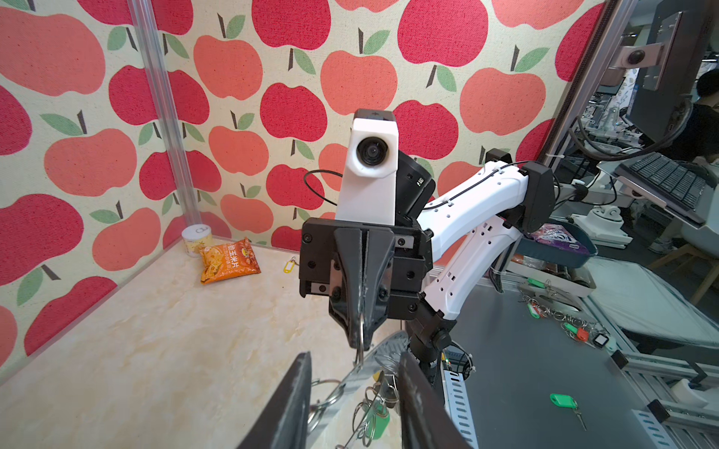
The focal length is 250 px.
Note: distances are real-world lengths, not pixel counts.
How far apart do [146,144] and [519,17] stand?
950 mm

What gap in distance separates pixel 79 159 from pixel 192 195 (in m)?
0.30

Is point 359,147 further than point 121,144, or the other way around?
point 121,144

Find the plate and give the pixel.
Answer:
(350,389)

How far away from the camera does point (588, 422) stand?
1.577ft

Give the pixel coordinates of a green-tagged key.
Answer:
(377,422)

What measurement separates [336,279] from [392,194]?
0.07 meters

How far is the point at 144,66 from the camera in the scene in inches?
25.73

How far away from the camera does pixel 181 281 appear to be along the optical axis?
0.67 metres

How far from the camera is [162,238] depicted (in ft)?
2.57

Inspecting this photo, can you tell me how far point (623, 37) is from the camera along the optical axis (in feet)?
1.68

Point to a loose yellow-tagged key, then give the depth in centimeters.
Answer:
(288, 266), 75.6 centimeters

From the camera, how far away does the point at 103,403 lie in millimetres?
433

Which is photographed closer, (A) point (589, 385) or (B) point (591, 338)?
(A) point (589, 385)

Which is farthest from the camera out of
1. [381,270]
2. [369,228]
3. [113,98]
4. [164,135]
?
[164,135]

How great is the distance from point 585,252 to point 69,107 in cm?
130.3

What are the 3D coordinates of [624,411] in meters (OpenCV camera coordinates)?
(0.542, 0.358, 0.504)

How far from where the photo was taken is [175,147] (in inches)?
29.74

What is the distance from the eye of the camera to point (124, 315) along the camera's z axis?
1.876 ft

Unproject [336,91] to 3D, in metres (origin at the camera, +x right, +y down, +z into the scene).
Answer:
(-0.042, -0.301, 0.634)
